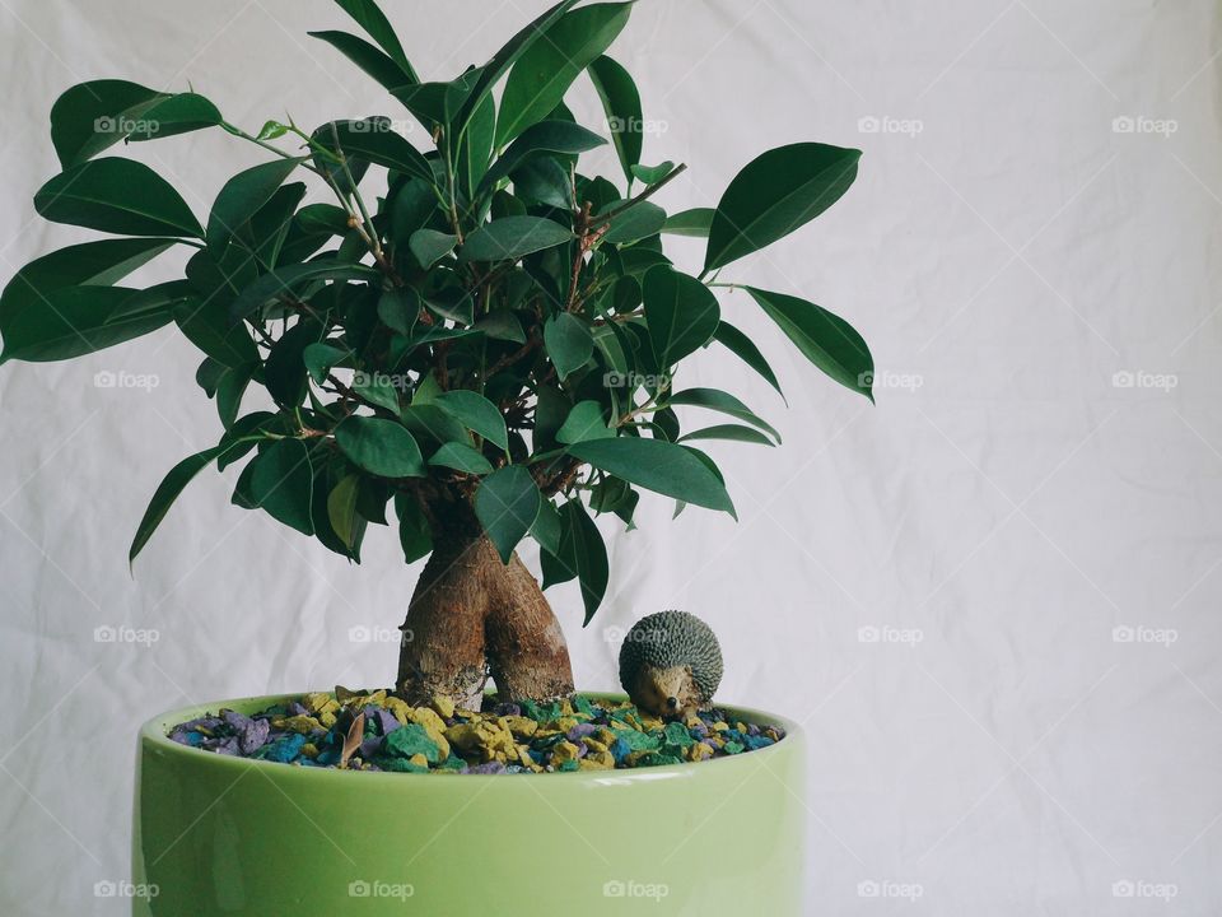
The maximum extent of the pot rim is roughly 16.1 cm.
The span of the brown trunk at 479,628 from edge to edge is 4.8 cm.
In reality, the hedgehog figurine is 2.9 cm wide.
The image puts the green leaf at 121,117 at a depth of 44.9 cm.
